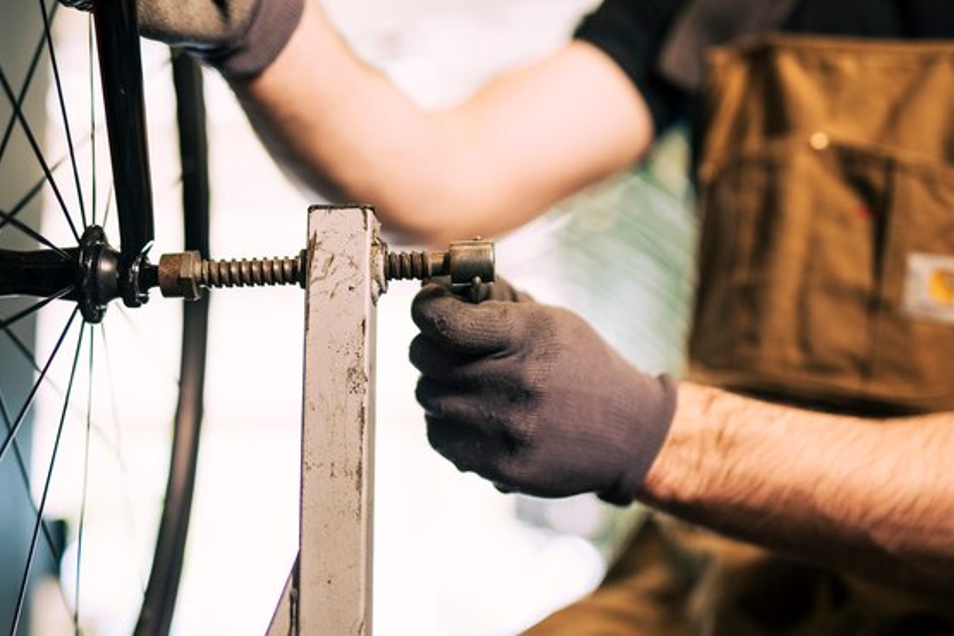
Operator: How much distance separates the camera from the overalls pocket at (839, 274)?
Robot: 98.4cm
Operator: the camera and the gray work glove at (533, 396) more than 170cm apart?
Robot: no
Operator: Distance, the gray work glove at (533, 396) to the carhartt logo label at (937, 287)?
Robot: 34.3cm
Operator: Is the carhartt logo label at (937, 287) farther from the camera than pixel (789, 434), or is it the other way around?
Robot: the carhartt logo label at (937, 287)
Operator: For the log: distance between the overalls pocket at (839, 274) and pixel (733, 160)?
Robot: 11.4cm
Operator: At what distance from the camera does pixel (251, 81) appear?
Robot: 80.8cm
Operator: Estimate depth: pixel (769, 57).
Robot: 103.7cm
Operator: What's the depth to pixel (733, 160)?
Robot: 104.5cm
